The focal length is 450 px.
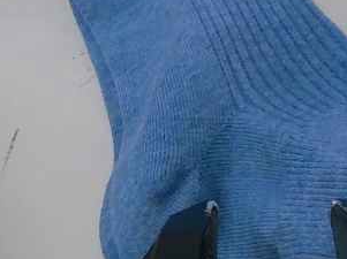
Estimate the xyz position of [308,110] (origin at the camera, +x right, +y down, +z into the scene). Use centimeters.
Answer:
(3.9, -0.6, 12.8)

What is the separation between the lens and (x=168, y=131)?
0.447ft

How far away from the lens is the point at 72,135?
182 millimetres

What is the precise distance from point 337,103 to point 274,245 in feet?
0.153

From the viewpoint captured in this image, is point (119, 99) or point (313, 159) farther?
point (119, 99)

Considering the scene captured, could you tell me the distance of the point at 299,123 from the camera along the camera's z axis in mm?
125

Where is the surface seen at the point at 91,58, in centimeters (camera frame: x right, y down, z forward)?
(-3.2, -2.8, 19.3)

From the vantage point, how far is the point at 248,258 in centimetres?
11.3

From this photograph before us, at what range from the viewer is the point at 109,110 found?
0.565 ft

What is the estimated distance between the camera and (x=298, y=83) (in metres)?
0.136

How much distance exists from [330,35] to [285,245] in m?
0.071

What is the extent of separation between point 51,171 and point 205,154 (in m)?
0.073

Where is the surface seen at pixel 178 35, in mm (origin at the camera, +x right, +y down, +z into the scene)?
(2, -33, 164)

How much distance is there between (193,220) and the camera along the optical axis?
0.268 feet

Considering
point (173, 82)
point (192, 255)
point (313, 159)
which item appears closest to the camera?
point (192, 255)

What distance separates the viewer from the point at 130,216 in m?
0.126

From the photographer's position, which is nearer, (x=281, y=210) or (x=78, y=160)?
(x=281, y=210)

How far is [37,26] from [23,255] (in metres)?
0.112

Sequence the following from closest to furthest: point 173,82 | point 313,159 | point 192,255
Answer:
point 192,255 < point 313,159 < point 173,82

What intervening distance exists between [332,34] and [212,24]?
1.62 inches

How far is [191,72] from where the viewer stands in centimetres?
14.9

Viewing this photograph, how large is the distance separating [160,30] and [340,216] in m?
0.110
